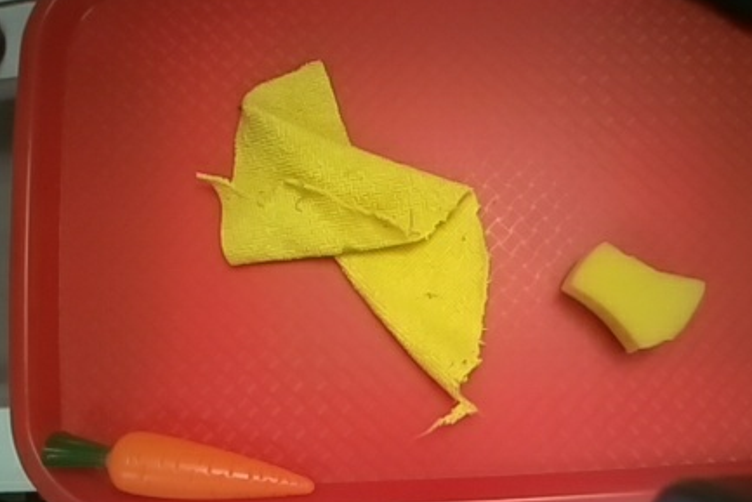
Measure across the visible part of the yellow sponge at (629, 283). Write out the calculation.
Actual span ≈ 5.9 cm
Edge pixels: (593, 250), (681, 331)
Span in the image = √((681 − 593)² + (331 − 250)²) = 120 px
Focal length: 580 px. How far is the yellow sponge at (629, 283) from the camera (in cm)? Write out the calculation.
Distance = focal length × actual span ÷ span in the image = 580 × 5.9 ÷ 120 = 28.5 cm
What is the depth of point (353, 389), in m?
0.287
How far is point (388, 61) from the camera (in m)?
0.298
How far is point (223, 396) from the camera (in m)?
0.287
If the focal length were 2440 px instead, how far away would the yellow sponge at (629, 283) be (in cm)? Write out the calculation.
Distance = focal length × actual span ÷ span in the image = 2440 × 5.9 ÷ 120 = 120.0 cm
